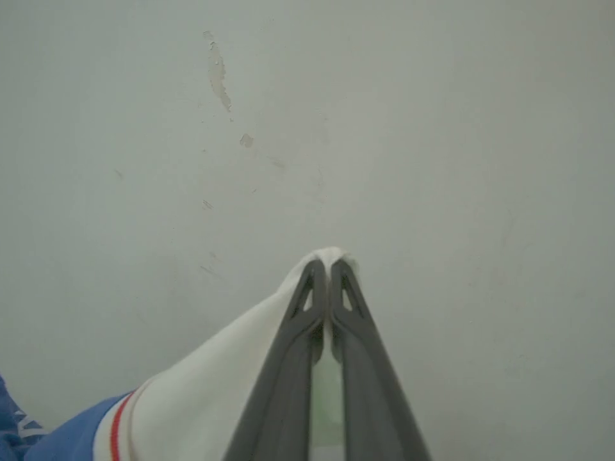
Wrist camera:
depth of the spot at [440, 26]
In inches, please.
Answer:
13.1in.
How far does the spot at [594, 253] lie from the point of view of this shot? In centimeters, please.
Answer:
35.7cm.
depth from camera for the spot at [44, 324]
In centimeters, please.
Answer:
51.1cm.
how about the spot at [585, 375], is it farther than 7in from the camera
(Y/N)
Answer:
Y.
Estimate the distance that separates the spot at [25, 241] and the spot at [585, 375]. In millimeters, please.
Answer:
807mm.
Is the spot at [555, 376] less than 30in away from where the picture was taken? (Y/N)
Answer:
Y.
